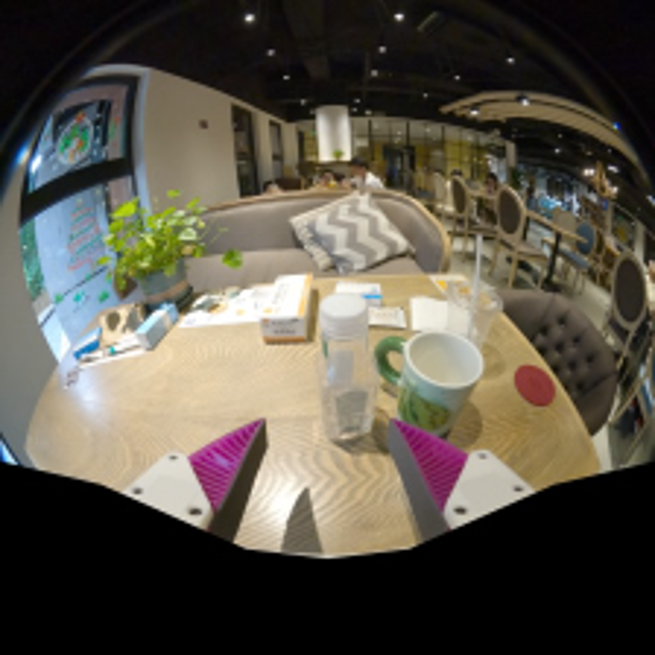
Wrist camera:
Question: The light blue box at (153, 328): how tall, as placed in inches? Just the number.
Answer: 1.6

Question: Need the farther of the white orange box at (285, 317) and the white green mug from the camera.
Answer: white orange box

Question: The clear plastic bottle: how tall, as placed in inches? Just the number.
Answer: 6.4

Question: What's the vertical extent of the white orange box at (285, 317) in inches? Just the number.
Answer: 2.0

